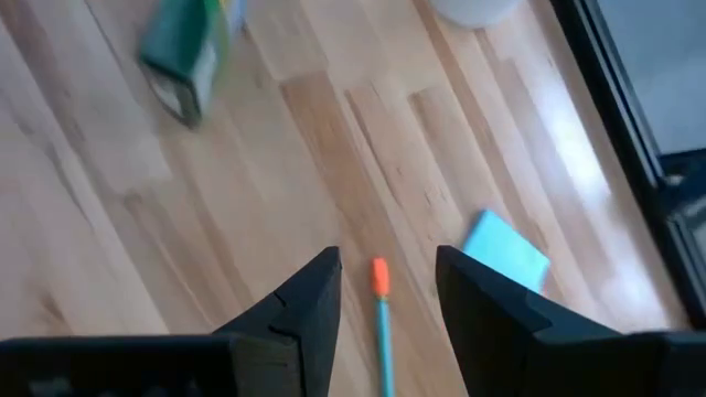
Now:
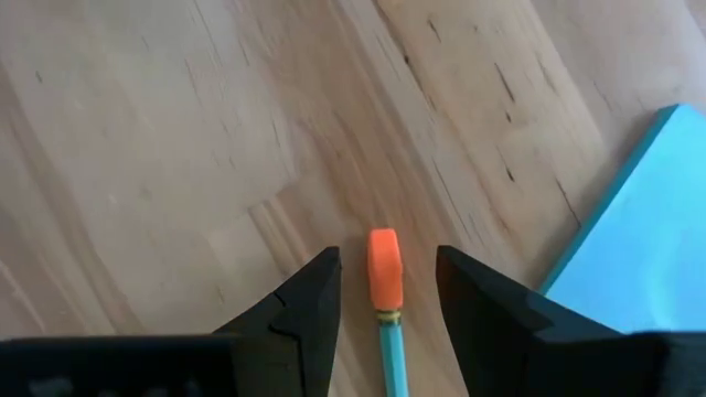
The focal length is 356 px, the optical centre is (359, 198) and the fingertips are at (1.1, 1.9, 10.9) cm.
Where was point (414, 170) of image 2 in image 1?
[389, 231]
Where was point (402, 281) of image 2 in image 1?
[385, 281]
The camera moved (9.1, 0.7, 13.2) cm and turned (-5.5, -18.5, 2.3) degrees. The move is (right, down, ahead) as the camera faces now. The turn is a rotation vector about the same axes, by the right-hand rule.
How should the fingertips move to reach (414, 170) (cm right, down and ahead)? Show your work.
Match in image 1: (389, 231)
Lens distortion: small
Without the rotation = (389, 231) rotated by (5.5, 18.5, -2.3) degrees = (513, 194)
Parallax in x = 513 - 414 = 99 px
Pixels from centre = 513 - 359 = 154 px
Depth = (focal length · move right - pixels from centre · move ahead) / parallax = (356 · 9.1 - 154 · 13.2) / 99 = (3239.6 - 2032.8) / 99 = 1206.8 / 99 = 12.2 cm
Right of the camera = (x - centre x) · depth / focal length = (414 - 359) · 12.2 / 356 = 1.9 cm
Down from the camera = (y - centre y) · depth / focal length = (170 - 198) · 12.2 / 356 = -1.0 cm
From the fingertips = (right, down, depth) - fingertips = (1.9, -1.0, 12.2) - (1.1, 1.9, 10.9) = (0.8, -2.9, 1.3) cm
Between the fingers? no
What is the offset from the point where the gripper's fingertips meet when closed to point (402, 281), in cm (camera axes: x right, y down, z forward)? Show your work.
Match in image 1: (385, 281)
Lens distortion: small
Without the rotation = (385, 281) rotated by (5.5, 18.5, -2.3) degrees = (509, 247)
Parallax in x = 509 - 402 = 107 px
Pixels from centre = 509 - 359 = 150 px
Depth = (focal length · move right - pixels from centre · move ahead) / parallax = (356 · 9.1 - 150 · 13.2) / 107 = (3239.6 - 1980) / 107 = 1259.6 / 107 = 11.8 cm
Right of the camera = (x - centre x) · depth / focal length = (402 - 359) · 11.8 / 356 = 1.4 cm
Down from the camera = (y - centre y) · depth / focal length = (281 - 198) · 11.8 / 356 = 2.8 cm
From the fingertips = (right, down, depth) - fingertips = (1.4, 2.8, 11.8) - (1.1, 1.9, 10.9) = (0.3, 0.9, 0.9) cm
Between the fingers? maybe
